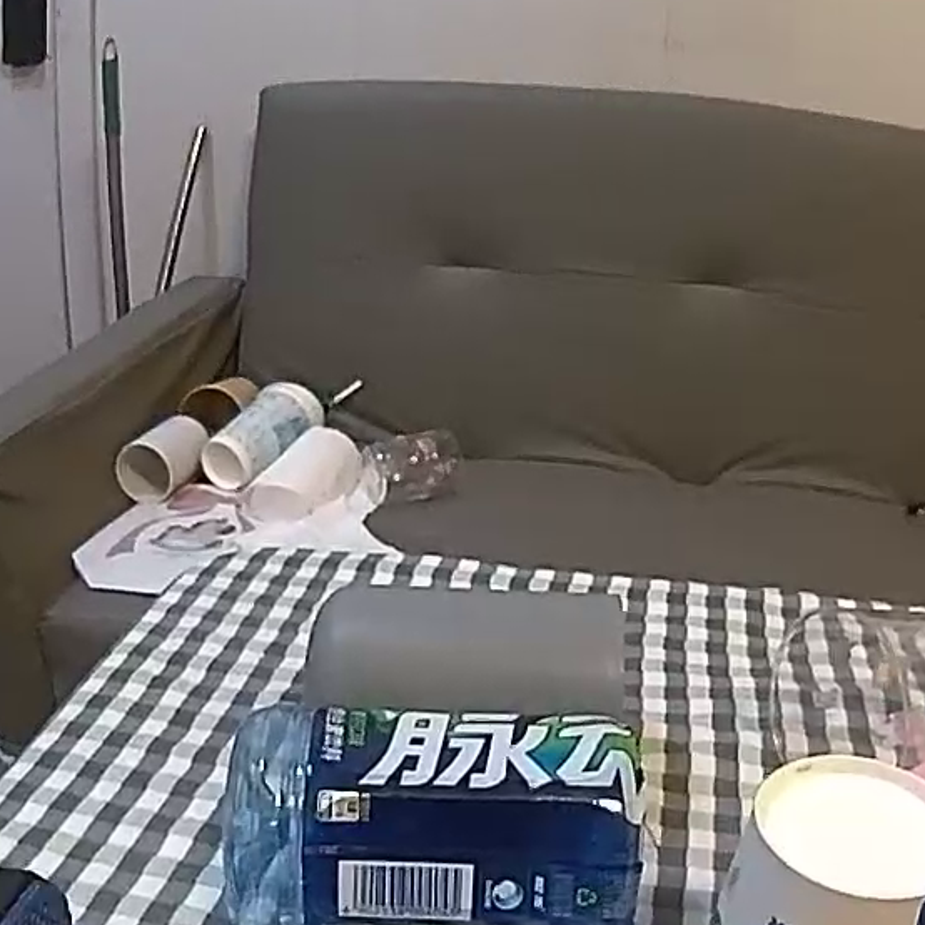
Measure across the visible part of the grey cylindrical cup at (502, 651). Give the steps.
Real span ≈ 10.1 cm
Edge pixels: (311, 642), (626, 658)
Span in the image = √((626 − 311)² + (658 − 642)²) = 315 px
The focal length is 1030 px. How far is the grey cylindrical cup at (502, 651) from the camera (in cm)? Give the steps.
Depth = focal length × real span ÷ span in the image = 1030 × 10.1 ÷ 315 = 33.0 cm
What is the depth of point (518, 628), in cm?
33.0
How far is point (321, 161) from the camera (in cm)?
118.6
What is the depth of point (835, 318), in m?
1.121
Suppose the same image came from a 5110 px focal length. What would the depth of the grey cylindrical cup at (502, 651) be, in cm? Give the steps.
Depth = focal length × real span ÷ span in the image = 5110 × 10.1 ÷ 315 = 163.8 cm
